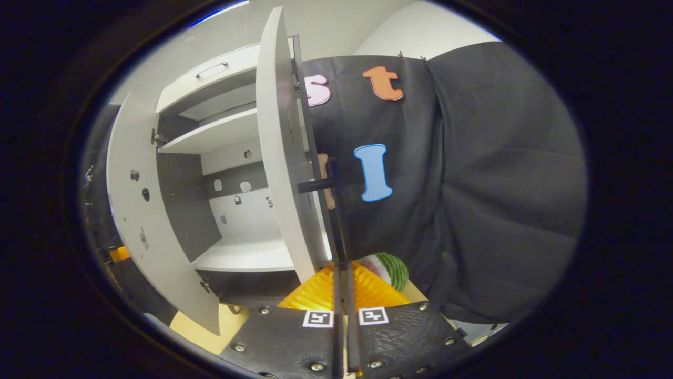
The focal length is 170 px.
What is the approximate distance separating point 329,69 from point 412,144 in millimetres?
632

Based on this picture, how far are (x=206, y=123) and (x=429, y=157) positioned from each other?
0.96 metres

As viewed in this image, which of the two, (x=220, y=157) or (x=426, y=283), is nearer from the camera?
(x=220, y=157)

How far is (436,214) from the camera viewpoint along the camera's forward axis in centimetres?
76.7

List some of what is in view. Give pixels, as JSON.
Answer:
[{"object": "shoe cabinet", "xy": [231, 79]}, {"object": "striped green ball", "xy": [389, 268]}]

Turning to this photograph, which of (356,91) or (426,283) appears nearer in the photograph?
(356,91)

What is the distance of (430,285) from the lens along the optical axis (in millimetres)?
834

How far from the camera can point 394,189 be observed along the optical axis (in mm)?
758

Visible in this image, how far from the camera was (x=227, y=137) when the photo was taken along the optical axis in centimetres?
40.3

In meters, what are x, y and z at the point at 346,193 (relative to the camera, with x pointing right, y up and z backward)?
(0.039, -0.001, -0.759)

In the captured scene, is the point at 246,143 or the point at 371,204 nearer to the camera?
the point at 246,143

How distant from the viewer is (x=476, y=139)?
1.669 feet

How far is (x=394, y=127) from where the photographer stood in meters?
0.71

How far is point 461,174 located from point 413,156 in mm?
255

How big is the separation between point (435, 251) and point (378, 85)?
1072 millimetres

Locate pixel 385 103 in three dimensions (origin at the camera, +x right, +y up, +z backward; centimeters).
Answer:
(23.6, 49.9, -69.4)

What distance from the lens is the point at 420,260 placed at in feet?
2.69

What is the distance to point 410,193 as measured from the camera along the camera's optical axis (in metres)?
0.74
